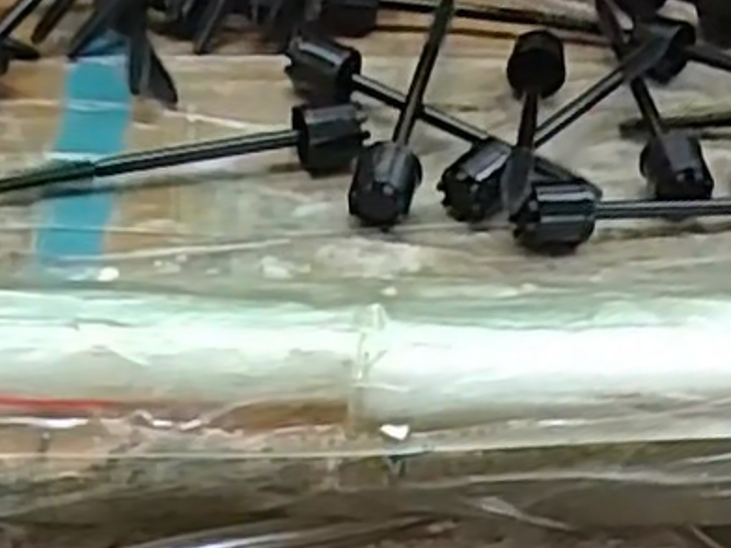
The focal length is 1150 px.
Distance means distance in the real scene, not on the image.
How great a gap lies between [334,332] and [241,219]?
61 millimetres

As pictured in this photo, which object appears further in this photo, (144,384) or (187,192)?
(187,192)

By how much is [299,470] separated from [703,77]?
0.18 m

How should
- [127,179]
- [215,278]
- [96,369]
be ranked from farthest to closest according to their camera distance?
[127,179] > [215,278] > [96,369]

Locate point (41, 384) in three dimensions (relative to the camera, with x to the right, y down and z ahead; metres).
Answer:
(-0.057, 0.020, 0.207)

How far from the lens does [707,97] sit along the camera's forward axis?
0.31 meters

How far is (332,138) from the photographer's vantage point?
10.86 inches

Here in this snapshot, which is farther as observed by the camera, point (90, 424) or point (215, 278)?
point (215, 278)

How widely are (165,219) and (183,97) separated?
1.92 inches

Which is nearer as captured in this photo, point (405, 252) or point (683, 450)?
point (683, 450)

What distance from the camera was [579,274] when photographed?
252mm

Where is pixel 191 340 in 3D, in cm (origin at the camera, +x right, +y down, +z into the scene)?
(-3.1, 1.2, 20.8)

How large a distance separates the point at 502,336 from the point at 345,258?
48 millimetres

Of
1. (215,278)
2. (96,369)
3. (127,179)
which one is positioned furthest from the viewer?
(127,179)

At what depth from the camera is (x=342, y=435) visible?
212mm

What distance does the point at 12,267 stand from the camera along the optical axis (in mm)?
244

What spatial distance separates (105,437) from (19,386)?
0.02 meters

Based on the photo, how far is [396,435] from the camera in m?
0.21

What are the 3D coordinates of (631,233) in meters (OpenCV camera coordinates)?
(0.063, -0.009, 0.268)

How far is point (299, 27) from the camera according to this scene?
31.8 cm

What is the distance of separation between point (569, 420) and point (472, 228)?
6.6 centimetres

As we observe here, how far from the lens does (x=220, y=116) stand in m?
0.29

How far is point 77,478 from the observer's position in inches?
8.15
